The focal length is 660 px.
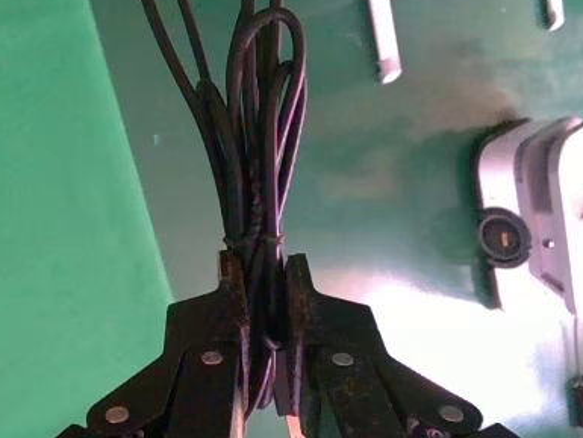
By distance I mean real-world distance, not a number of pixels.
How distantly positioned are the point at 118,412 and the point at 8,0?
14.68 inches

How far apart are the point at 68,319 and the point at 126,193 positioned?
0.314ft

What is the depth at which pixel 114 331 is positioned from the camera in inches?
17.64

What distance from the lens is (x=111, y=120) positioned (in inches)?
17.60

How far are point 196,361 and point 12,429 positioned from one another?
13.71 inches

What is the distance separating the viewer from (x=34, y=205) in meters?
0.409

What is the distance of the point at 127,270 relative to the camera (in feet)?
1.495

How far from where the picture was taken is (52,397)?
1.366ft

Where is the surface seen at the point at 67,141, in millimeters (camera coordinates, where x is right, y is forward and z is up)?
(-147, 425, 51)

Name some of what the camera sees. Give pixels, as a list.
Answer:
- bunched thin wire (255, 120)

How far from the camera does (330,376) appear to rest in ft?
0.351

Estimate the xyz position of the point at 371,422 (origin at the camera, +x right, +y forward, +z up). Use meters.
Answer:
(0.011, 0.096, -0.029)

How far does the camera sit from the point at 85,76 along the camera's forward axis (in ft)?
1.426

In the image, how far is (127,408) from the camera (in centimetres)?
10.0

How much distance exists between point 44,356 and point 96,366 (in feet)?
0.129
